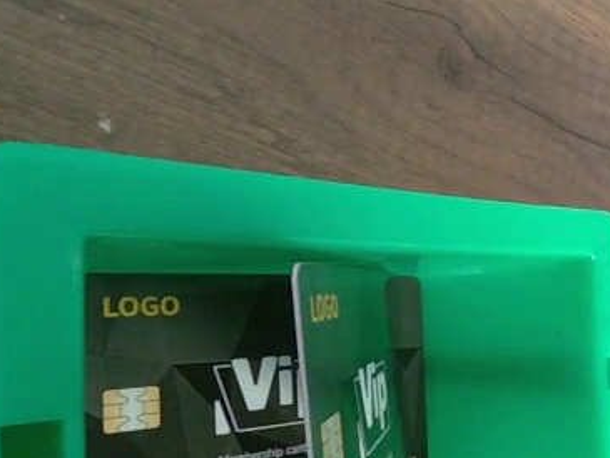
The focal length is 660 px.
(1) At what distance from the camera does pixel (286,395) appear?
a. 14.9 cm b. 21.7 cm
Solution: a
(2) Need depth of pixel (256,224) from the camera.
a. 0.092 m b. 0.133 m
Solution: a
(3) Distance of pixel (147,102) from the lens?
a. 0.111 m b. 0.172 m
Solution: b
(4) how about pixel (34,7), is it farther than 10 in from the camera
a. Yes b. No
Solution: b
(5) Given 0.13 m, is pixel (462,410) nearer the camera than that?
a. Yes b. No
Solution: b
